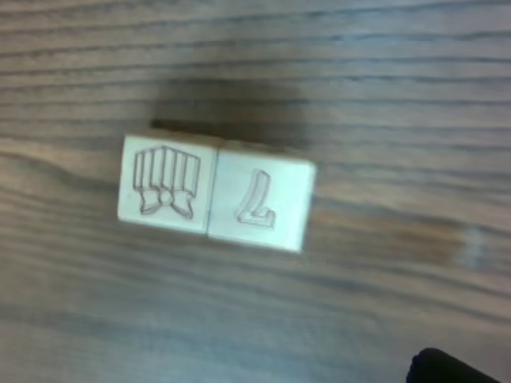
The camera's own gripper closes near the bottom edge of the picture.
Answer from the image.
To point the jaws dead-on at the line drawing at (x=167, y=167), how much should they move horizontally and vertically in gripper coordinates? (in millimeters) It's 7 mm to the left and 20 mm up in the gripper's frame.
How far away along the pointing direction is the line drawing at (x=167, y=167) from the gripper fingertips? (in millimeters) 67 mm along the approach axis.
